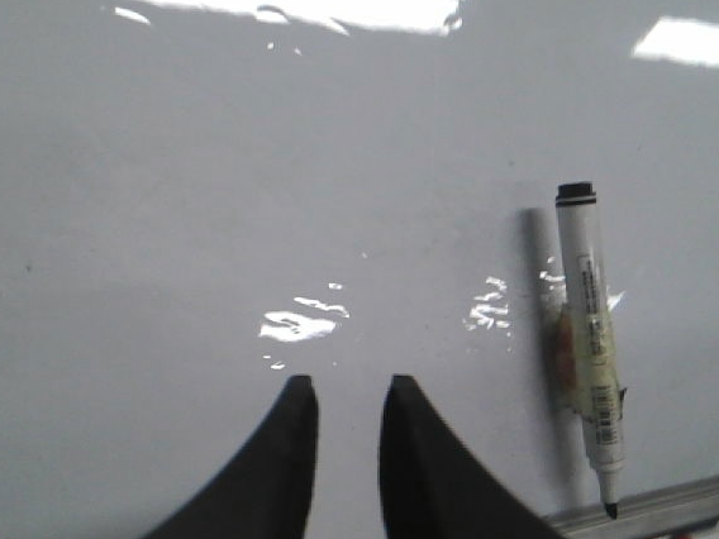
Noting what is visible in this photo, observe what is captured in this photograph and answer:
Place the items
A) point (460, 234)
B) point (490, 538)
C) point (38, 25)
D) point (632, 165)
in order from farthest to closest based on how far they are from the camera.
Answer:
point (632, 165) > point (460, 234) > point (38, 25) > point (490, 538)

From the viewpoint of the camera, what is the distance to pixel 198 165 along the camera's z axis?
0.691ft

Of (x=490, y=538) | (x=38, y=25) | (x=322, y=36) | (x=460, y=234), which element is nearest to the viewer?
(x=490, y=538)

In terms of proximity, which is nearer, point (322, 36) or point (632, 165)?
point (322, 36)

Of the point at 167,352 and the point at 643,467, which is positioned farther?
the point at 643,467

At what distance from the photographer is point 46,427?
19.5 centimetres

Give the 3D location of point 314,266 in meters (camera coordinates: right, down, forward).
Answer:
(-0.017, -0.001, 0.229)

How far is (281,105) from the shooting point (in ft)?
0.727

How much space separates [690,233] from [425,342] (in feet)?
0.504

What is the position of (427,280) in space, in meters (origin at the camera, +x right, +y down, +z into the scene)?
(0.027, 0.004, 0.248)

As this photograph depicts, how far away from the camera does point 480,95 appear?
0.256 m

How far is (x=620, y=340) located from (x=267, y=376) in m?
0.168

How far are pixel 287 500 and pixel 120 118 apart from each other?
0.161 meters

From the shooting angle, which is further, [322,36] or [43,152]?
[322,36]

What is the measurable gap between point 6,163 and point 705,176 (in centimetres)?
30.3

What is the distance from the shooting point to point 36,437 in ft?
0.635

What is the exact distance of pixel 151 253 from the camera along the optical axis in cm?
20.5

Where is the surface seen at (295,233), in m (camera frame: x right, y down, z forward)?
(-0.023, -0.013, 0.225)

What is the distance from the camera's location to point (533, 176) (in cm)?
26.8

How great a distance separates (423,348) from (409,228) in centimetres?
4.8

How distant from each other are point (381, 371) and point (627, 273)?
131 millimetres

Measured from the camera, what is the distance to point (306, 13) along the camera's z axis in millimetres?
225

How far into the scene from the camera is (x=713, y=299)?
1.032 ft
